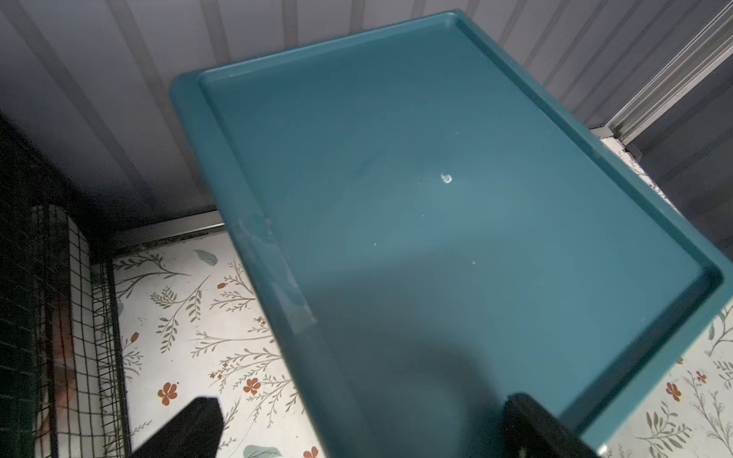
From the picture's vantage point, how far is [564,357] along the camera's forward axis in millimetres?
111

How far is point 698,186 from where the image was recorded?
0.506 m

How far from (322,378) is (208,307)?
10.42 inches

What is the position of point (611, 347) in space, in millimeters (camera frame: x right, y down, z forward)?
(91, 42, 116)

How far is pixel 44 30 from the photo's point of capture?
195 mm

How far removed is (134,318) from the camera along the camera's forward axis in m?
0.291

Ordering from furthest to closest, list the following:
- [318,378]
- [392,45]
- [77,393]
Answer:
[77,393] → [392,45] → [318,378]

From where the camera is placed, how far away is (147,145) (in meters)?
0.285

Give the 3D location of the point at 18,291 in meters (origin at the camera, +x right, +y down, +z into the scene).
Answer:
(-0.222, 0.037, 0.185)

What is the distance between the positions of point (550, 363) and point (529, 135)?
10.6cm

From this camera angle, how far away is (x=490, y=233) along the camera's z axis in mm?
131

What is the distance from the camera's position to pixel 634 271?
0.134 m

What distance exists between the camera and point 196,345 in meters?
0.289

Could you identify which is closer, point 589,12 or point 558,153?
point 558,153

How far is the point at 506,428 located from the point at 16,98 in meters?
0.358

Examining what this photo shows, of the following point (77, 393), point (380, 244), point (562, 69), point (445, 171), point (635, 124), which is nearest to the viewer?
point (380, 244)

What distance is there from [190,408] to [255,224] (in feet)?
0.186

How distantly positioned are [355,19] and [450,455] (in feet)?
0.956

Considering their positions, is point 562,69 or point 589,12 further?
point 562,69

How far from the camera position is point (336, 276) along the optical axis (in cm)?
11.1

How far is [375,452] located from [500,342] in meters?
0.056

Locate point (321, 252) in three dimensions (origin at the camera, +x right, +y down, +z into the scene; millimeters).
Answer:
(-17, 8, 113)

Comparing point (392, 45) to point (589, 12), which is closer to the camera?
point (392, 45)
